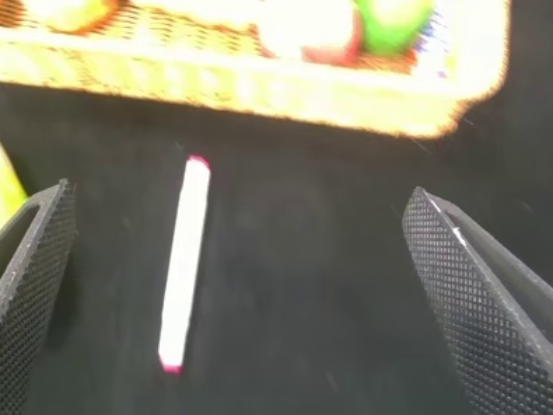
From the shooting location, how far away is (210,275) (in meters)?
0.330

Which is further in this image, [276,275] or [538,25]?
[538,25]

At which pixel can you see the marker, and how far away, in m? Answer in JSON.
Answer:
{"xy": [185, 260], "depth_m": 0.328}

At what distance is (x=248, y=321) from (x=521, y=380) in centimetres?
25.2

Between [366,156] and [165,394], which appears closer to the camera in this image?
[165,394]

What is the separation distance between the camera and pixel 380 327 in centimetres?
33.2

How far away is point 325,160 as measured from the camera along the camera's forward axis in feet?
1.198

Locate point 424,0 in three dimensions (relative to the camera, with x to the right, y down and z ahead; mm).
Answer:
(100, -142, 335)

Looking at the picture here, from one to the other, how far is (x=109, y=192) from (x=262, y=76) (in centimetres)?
14.3

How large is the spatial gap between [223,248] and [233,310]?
46 mm

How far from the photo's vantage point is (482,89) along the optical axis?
1.037 feet

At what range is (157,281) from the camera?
12.76 inches

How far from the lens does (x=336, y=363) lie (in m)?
0.321

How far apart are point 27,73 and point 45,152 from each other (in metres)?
0.066

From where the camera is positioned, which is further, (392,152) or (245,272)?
(392,152)

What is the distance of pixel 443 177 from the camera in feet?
1.214

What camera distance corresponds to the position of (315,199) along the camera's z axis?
1.163 feet

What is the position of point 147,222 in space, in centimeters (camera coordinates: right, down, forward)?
(-9.8, 1.1, 33.6)
